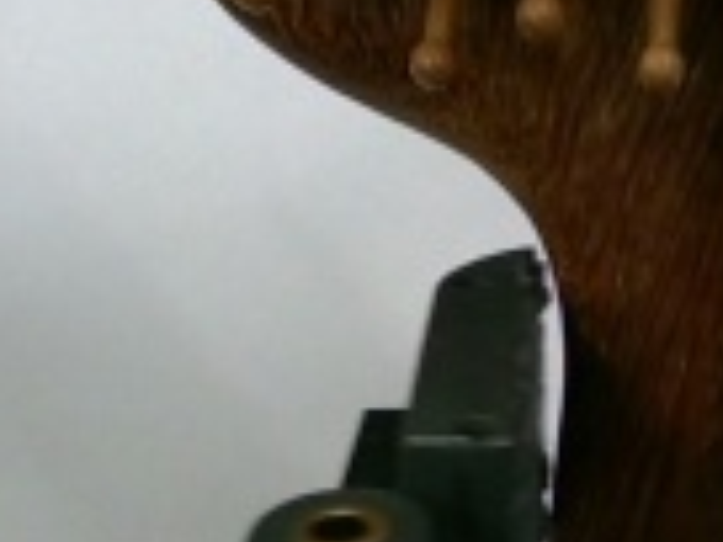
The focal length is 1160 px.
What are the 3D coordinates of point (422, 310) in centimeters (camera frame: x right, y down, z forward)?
(1.4, 0.9, 25.8)

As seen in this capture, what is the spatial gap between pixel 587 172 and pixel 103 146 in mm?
255

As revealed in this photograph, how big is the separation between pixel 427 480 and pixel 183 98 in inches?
10.82

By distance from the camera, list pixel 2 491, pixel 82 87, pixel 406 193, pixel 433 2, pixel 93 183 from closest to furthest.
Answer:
pixel 433 2, pixel 2 491, pixel 406 193, pixel 93 183, pixel 82 87

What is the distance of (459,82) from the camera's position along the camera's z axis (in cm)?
8.8

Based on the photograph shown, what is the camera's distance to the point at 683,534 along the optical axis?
3.39 inches

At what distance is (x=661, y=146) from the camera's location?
0.085 m

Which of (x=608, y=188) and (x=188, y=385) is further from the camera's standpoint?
(x=188, y=385)

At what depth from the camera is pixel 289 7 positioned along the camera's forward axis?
0.299 ft

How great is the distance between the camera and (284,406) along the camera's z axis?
0.244 metres

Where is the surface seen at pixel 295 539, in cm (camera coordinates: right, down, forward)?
(-0.4, 1.6, 7.1)

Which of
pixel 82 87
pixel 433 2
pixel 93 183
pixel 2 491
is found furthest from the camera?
pixel 82 87

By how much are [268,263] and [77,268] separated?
0.047 meters

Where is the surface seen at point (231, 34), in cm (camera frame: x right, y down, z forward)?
(-3.8, -7.1, 36.0)

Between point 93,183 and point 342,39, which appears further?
point 93,183

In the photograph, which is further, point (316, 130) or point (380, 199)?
point (316, 130)

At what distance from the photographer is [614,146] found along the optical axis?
0.283ft

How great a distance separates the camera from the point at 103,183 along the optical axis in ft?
1.028

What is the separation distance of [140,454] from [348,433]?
4.2 cm

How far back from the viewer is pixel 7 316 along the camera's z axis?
281 mm

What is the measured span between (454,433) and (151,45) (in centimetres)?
30.4

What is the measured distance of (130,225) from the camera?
29.9 cm

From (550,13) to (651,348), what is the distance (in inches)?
1.05
